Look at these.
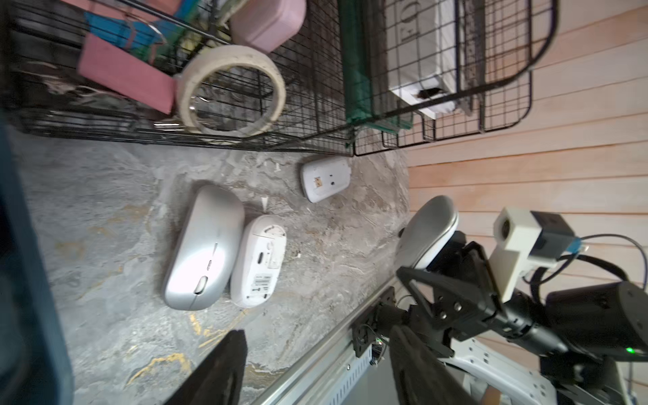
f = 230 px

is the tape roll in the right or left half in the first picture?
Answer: left
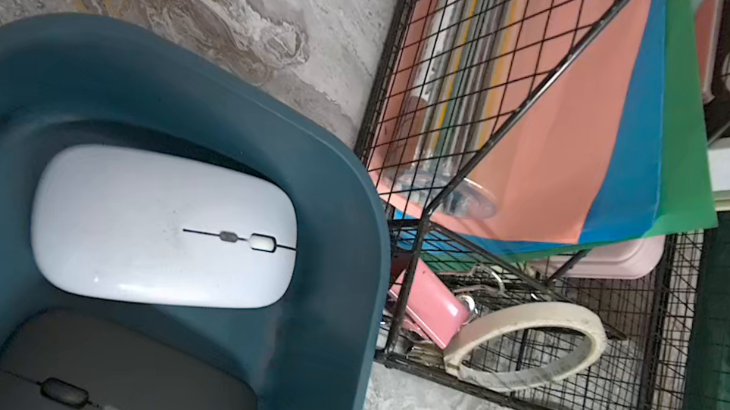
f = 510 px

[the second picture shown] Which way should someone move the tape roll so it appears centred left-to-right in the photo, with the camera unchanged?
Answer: left
